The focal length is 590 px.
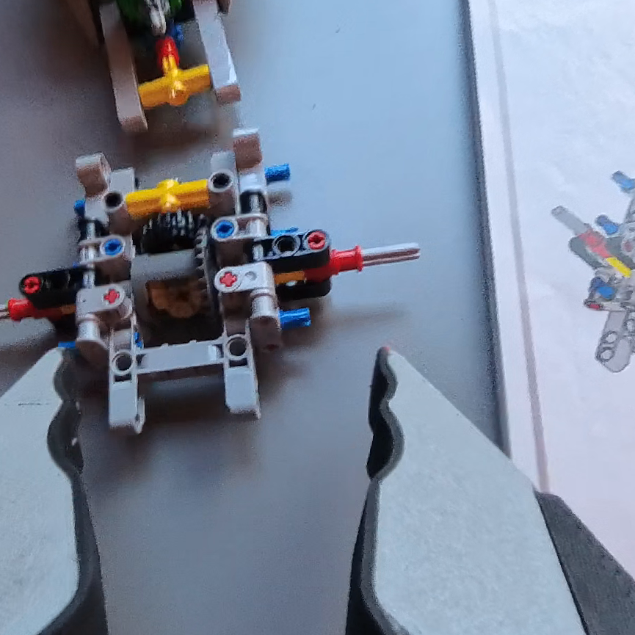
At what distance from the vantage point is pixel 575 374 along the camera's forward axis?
0.174 metres

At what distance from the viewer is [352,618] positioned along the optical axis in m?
0.077

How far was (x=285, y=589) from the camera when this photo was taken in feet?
0.482

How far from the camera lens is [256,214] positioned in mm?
168

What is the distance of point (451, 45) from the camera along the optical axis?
23.0 cm

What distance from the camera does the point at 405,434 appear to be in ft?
0.344

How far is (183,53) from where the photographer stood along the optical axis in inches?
8.78

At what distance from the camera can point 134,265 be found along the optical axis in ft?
0.546

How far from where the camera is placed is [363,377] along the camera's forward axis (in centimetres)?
17.4
